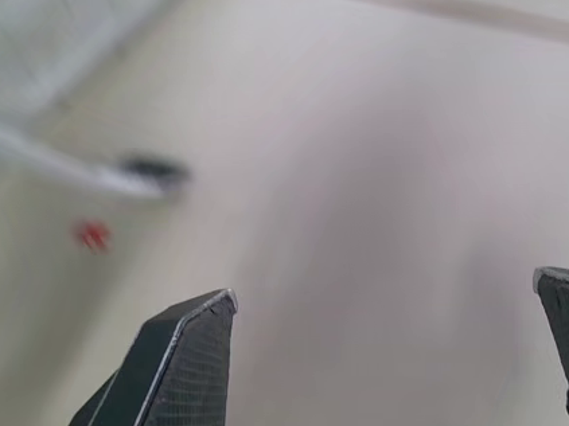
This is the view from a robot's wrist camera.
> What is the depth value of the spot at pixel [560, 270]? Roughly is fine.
9 centimetres.
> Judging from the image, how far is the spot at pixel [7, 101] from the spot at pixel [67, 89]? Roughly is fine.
2 centimetres.
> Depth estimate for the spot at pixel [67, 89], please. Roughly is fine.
22 centimetres.
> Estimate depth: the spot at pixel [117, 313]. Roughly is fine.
18 centimetres.
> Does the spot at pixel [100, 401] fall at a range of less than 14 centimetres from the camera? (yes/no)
Yes.
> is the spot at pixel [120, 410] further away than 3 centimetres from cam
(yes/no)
Yes.
